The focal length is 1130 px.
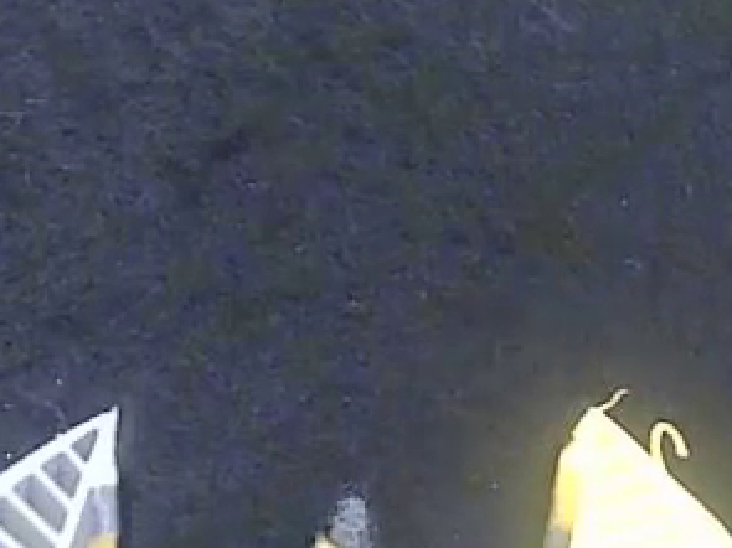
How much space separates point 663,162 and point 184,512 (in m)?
0.15

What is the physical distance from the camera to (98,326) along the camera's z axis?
191 mm

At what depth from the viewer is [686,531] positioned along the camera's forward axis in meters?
0.12

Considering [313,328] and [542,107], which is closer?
[313,328]

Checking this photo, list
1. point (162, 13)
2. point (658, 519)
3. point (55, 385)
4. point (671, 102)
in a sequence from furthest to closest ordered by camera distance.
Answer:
point (671, 102) > point (162, 13) > point (55, 385) > point (658, 519)

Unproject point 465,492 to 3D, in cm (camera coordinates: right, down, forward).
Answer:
(1.8, 4.1, 21.3)

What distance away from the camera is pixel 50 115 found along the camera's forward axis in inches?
7.99

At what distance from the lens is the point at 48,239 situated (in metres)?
0.19

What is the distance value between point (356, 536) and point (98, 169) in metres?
0.08

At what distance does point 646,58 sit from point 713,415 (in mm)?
92

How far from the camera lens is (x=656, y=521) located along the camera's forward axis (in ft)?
0.39

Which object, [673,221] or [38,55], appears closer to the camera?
[38,55]

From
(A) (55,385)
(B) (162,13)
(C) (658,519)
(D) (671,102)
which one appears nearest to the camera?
(C) (658,519)

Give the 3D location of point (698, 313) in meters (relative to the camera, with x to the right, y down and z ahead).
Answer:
(0.074, 0.009, 0.261)

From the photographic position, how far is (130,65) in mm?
215

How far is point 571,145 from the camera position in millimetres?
263

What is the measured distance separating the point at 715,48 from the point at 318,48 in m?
0.12

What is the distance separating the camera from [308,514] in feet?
0.64

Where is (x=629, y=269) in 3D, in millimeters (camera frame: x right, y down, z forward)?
(58, -1, 256)

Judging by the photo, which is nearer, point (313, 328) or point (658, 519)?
point (658, 519)

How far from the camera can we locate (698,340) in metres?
0.26

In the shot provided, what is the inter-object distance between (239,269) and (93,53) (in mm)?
51

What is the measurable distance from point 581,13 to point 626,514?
0.19 m
